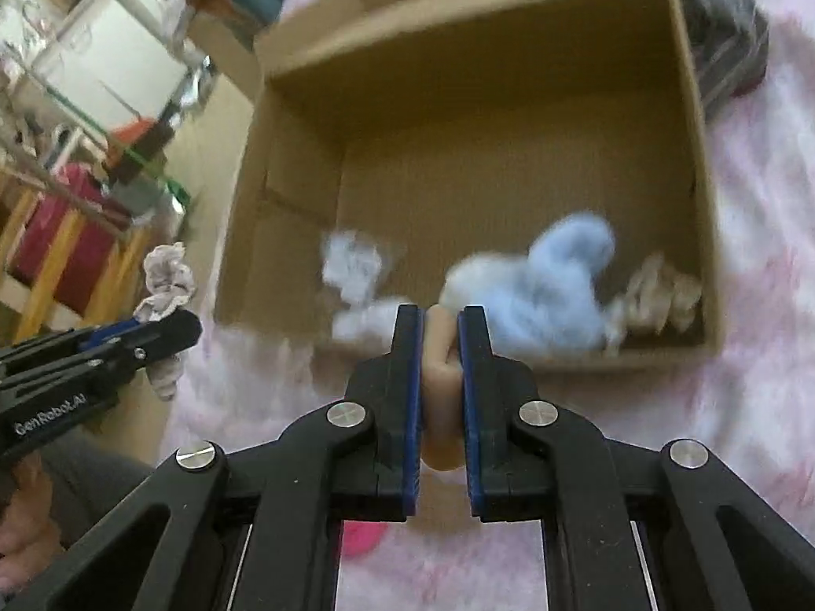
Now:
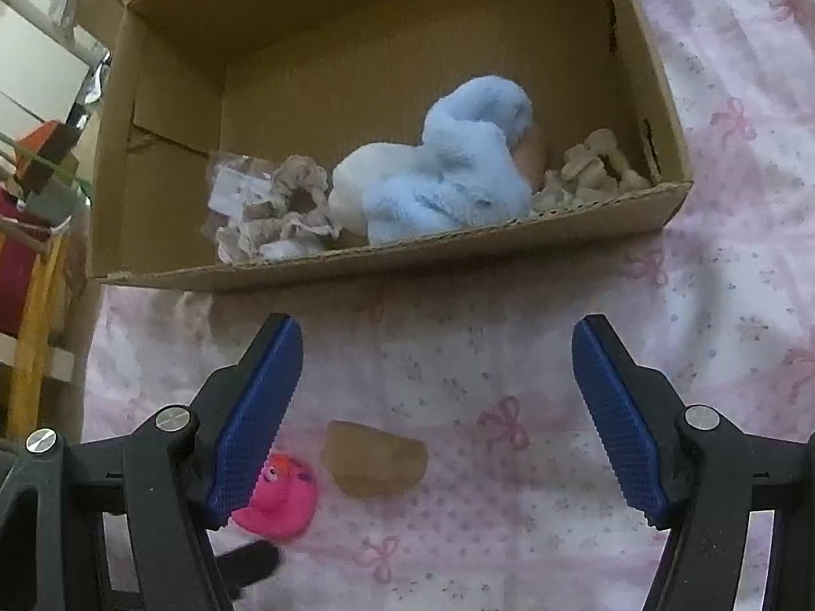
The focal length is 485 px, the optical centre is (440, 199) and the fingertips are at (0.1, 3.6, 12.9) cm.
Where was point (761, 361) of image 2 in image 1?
[757, 477]
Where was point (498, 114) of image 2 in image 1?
[587, 253]
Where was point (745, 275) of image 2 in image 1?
[762, 407]
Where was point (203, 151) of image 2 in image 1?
[321, 220]
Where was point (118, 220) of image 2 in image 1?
[247, 274]
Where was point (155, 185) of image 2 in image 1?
[279, 247]
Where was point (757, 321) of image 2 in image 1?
[761, 445]
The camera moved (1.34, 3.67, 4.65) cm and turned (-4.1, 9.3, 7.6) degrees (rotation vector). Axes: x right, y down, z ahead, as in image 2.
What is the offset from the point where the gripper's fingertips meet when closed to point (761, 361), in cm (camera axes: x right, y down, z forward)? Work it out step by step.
In image 1: (757, 477)
Lens distortion: too large to triangulate
Depth by eye ≈ 14.1 cm
Right of the camera ≈ 11.7 cm
Down from the camera ≈ 5.9 cm
From the fingertips = (right, down, depth) − fingertips = (11.7, 5.9, 14.1) − (0.1, 3.6, 12.9) = (11.6, 2.3, 1.2) cm
Would closing now pinch that exact spot? no
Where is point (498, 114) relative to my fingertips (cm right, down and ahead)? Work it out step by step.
In image 1: (587, 253)
Lens distortion: small
Without the rotation = (587, 253) rotated by (4.1, -9.3, -7.6) degrees = (507, 203)
Shift in y = 203 − 114 = 89 px
Pixels from centre = 203 − 199 = 4 px
Depth = (focal length × move down − pixels from centre × move ahead) / shift = (485 × 3.67 − 4 × 4.65) / 89 = (1779.95 − 18.6) / 89 = 1761.35 / 89 = 19.8 cm
Right of the camera = (x − centre x) × depth / focal length = (498 − 440) × 19.8 / 485 = 2.4 cm
Down from the camera = (y − centre y) × depth / focal length = (114 − 199) × 19.8 / 485 = -3.5 cm
From the fingertips = (right, down, depth) − fingertips = (2.4, -3.5, 19.8) − (0.1, 3.6, 12.9) = (2.3, -7.1, 6.9) cm
Would closing now pinch that exact spot? no
